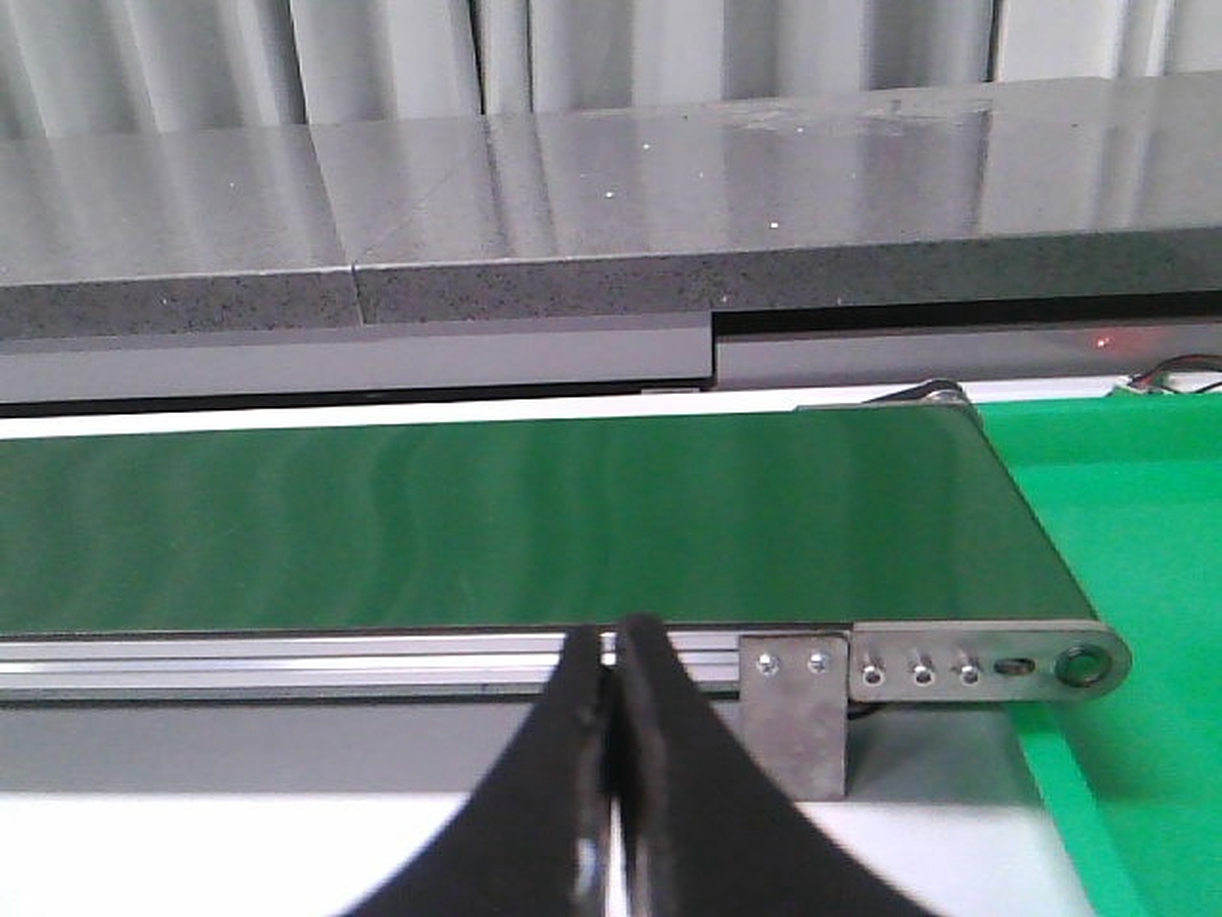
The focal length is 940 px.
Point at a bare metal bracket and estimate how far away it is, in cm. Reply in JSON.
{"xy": [791, 673], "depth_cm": 29.6}
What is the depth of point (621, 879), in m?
0.09
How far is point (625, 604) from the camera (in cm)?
30.9
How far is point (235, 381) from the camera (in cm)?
63.5
